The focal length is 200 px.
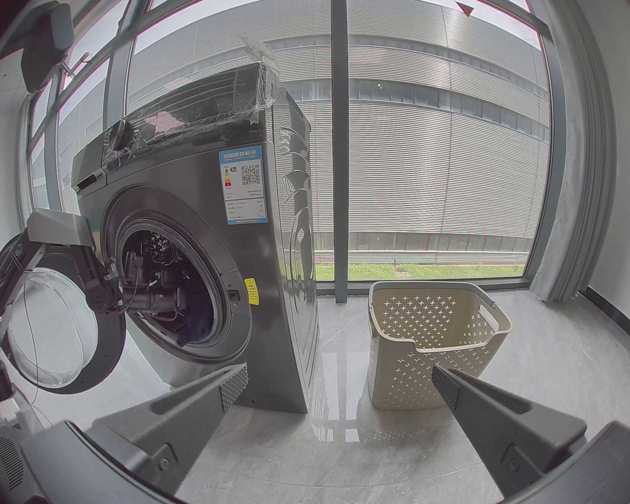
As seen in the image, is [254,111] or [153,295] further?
[153,295]

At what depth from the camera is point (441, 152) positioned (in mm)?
828

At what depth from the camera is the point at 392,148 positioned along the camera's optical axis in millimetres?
856

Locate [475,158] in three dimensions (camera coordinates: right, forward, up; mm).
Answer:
(829, 806, 515)

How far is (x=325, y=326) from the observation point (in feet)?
3.002

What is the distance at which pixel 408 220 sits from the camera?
995mm

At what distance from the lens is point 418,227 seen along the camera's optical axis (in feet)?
3.307

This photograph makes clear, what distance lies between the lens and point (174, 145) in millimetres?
258

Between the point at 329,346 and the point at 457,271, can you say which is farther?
the point at 457,271

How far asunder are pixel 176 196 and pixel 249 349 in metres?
0.338

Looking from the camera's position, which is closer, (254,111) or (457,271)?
(254,111)

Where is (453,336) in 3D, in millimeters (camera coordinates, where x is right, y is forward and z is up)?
(509, 597, -309)

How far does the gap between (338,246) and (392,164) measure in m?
0.481

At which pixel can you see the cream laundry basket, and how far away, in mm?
(411, 373), 412 mm

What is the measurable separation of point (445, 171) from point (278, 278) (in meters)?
1.009

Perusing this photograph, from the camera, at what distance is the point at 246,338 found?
40.0 cm

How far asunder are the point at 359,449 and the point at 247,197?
677 millimetres

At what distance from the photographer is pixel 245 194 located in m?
0.282
